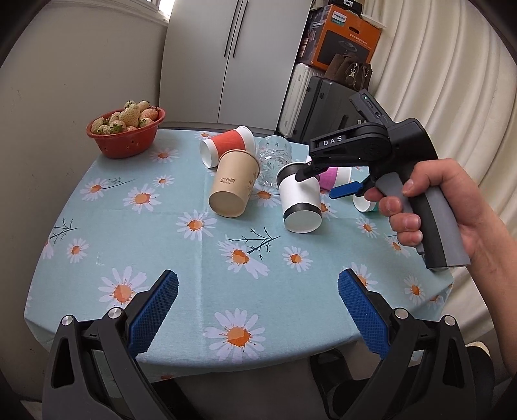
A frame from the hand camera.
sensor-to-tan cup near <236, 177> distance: 266 mm.
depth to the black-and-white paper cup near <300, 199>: 269 mm.
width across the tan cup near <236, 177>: 55 mm.
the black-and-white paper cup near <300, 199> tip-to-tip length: 110 mm.
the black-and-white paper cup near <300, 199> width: 59 mm.
